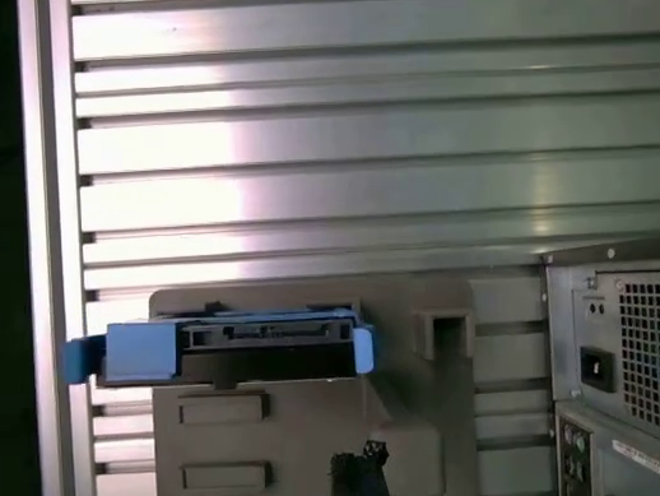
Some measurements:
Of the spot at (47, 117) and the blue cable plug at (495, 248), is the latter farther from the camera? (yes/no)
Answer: I can't answer that: there isn't a blue cable plug in the photo.
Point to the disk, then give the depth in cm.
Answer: (229, 347), 19.1 centimetres
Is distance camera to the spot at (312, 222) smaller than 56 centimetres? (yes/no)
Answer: yes
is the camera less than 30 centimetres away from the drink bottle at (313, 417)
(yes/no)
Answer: The camera can't see the drink bottle from here.
